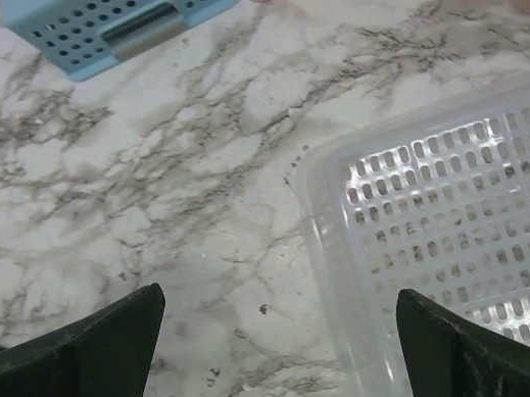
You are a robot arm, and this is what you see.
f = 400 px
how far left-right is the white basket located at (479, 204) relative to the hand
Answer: right by 6.5 inches
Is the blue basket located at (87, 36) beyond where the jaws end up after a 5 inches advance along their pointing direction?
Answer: yes
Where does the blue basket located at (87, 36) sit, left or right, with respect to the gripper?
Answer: left
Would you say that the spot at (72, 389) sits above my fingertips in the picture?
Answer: no
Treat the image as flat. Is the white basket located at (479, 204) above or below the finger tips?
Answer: above
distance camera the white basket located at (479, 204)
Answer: roughly 13.4 inches
